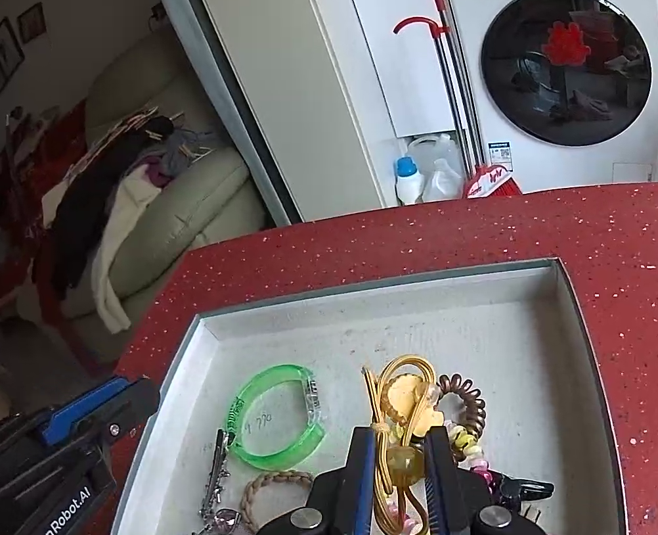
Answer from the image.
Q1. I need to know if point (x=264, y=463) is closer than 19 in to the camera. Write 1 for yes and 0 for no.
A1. 1

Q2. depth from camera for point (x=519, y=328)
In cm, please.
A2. 23.9

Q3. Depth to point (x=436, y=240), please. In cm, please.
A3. 34.7

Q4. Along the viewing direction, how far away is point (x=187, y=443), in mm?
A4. 273

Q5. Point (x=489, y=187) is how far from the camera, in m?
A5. 1.046

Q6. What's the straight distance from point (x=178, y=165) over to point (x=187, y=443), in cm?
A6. 96.8

